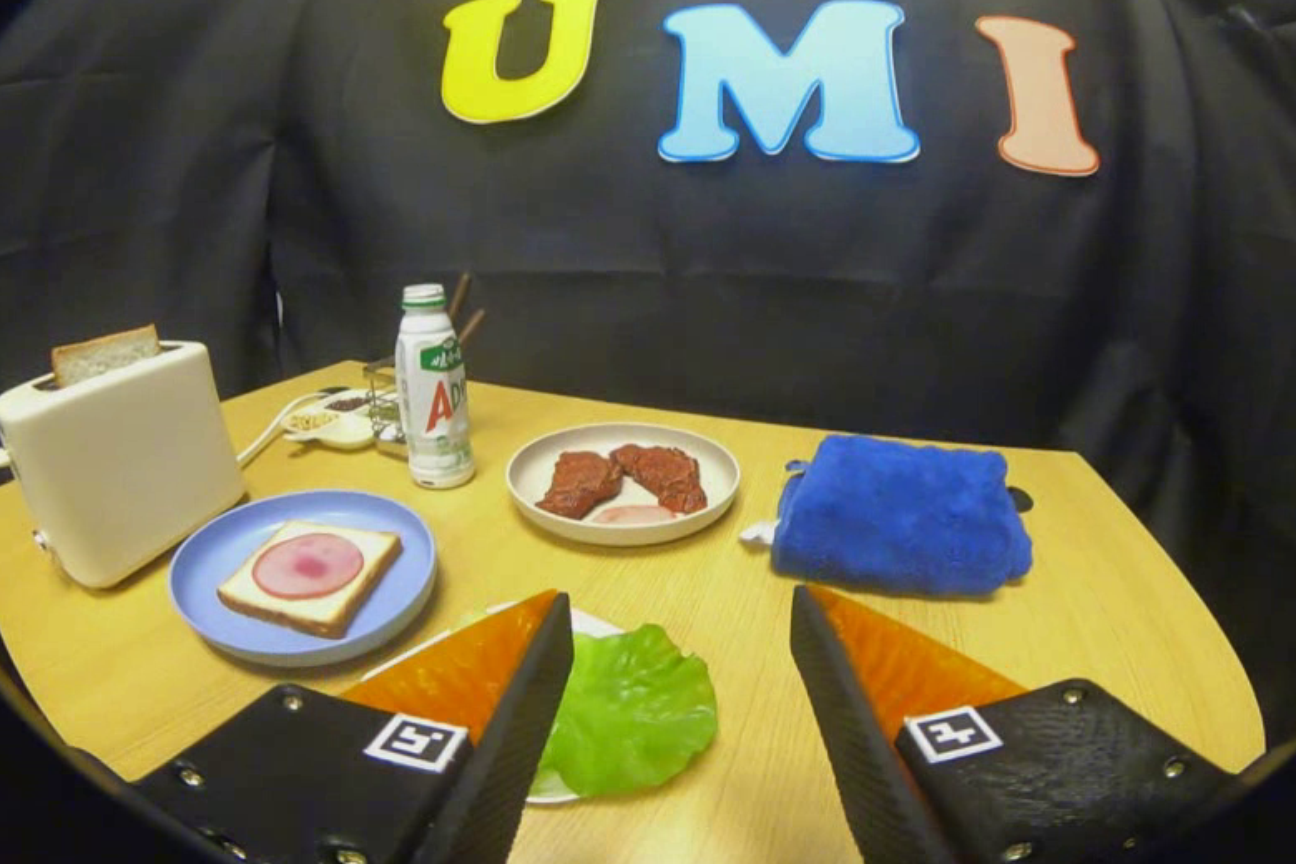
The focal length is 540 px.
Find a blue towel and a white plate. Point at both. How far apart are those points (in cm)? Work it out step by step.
Blue towel: at (899, 525), depth ≈ 32.3 cm
White plate: at (530, 467), depth ≈ 48.4 cm
Difference in the image plane ≈ 28.7 cm
Depth difference = 48.4 - 32.3 = 16.1 cm
Distance = √(difference in the image plane² + depth difference²) = √(28.7² + 16.1²) = 32.9 cm
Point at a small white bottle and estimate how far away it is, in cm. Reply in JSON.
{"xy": [427, 348], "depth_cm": 42.2}
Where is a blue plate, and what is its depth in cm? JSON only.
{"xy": [412, 567], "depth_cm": 30.9}
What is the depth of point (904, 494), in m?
0.345
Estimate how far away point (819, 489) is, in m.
0.363
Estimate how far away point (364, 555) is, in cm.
29.9
